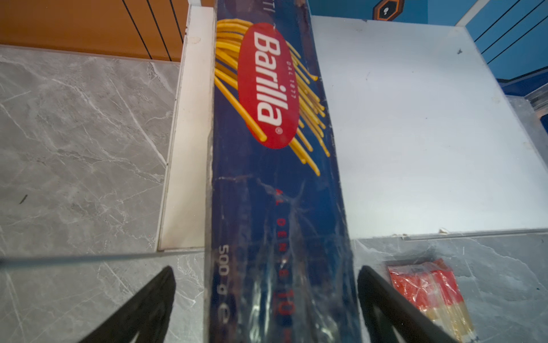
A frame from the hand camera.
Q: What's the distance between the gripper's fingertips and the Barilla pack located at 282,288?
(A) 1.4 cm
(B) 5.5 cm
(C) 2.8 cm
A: C
